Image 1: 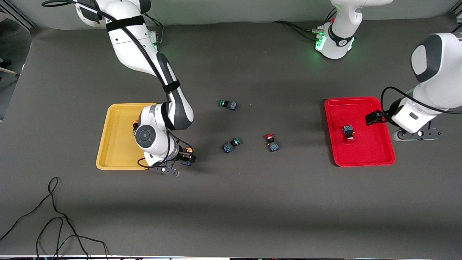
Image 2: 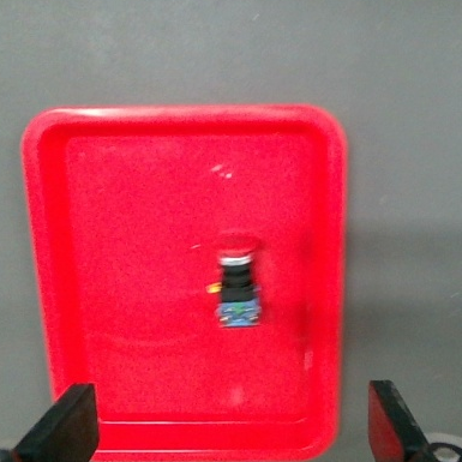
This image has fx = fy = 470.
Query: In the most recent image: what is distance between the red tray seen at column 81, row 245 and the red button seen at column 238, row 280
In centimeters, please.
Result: roughly 14.8 cm
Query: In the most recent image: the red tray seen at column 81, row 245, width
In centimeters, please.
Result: roughly 26.8 cm
